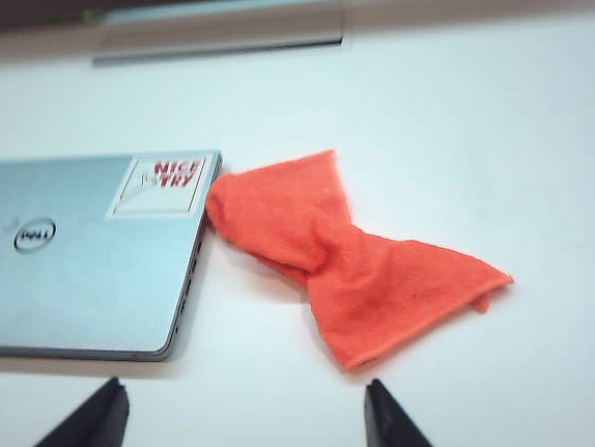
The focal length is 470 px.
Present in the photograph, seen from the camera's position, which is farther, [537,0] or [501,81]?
[537,0]

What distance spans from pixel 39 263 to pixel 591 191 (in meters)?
0.50

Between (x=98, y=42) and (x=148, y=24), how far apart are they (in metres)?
0.08

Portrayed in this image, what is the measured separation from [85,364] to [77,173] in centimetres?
21.6

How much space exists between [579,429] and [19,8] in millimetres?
934

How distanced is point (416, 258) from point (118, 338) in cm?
24.3

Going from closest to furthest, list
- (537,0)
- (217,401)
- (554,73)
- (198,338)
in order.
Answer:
(217,401) → (198,338) → (554,73) → (537,0)

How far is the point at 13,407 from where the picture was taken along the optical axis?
1.196ft

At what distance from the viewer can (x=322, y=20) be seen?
27.05 inches

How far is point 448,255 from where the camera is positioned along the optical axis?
0.38 metres

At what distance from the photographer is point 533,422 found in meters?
0.32

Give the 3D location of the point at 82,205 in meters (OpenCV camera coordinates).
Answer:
(-0.214, -0.018, 0.468)

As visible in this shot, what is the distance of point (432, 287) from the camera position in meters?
0.37

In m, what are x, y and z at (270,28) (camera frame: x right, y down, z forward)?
(-0.041, -0.288, 0.692)

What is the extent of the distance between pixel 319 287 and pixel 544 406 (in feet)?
0.56

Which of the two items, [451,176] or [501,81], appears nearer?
[451,176]

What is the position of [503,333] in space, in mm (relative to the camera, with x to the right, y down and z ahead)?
(153, 82, 356)

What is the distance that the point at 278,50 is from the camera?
2.130 ft

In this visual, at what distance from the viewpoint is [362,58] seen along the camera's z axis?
23.97 inches

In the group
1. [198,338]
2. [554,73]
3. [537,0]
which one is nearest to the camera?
[198,338]

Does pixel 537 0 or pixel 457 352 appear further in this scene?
pixel 537 0

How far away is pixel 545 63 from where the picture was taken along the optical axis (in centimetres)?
55.1

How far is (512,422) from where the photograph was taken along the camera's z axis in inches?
12.52
